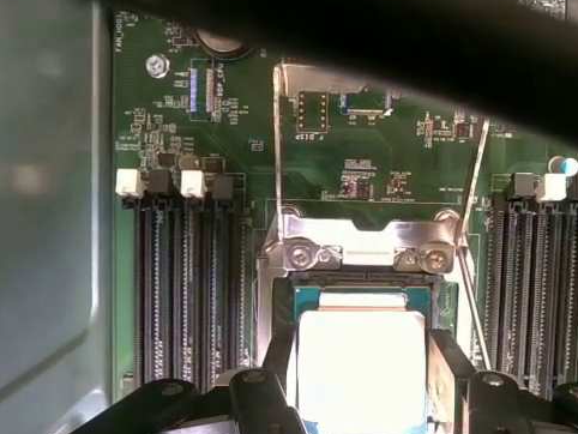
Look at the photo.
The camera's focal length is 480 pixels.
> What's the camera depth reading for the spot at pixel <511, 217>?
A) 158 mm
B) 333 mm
A
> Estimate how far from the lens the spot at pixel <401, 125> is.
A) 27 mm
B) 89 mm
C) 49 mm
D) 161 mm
D
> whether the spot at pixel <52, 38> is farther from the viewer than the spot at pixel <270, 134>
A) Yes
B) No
B
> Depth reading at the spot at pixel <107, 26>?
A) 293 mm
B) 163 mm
B
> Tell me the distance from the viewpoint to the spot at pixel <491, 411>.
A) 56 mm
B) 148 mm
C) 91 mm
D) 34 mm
C
